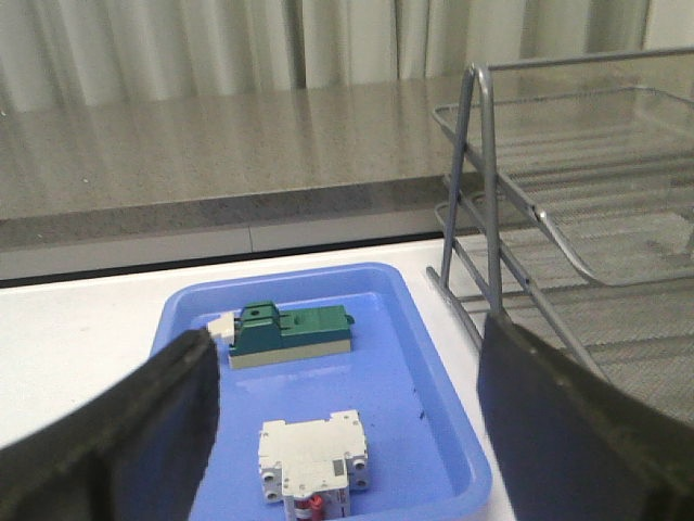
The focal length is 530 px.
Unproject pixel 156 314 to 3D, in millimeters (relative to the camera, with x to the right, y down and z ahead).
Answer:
(-221, 90, 617)

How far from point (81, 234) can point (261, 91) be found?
2.058 feet

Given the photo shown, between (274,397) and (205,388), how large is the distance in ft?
1.311

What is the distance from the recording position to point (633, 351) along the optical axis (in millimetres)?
486

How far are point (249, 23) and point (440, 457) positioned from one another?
981 mm

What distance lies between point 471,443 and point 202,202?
44.0 cm

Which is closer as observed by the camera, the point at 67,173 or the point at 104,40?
the point at 67,173

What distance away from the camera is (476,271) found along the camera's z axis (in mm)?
507

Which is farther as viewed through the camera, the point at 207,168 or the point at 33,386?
the point at 207,168

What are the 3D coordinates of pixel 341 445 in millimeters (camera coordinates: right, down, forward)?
(-5, 150, 383)

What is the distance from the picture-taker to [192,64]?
114.4 centimetres

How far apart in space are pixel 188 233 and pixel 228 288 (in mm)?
134

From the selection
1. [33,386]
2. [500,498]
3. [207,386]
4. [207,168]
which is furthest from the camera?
[207,168]

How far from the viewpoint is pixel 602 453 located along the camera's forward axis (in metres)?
0.072

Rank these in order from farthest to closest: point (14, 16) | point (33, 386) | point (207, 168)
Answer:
point (14, 16), point (207, 168), point (33, 386)

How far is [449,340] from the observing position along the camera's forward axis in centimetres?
54.5

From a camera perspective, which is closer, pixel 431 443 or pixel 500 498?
pixel 500 498

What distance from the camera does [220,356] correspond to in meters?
0.534

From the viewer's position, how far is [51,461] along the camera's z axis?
0.063 meters

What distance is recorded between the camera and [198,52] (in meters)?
1.129

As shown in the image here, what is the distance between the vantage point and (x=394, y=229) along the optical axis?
2.416 ft

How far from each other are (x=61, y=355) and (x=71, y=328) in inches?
1.91

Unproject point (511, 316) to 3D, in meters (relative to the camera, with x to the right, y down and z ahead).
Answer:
(0.169, 0.083, 0.553)
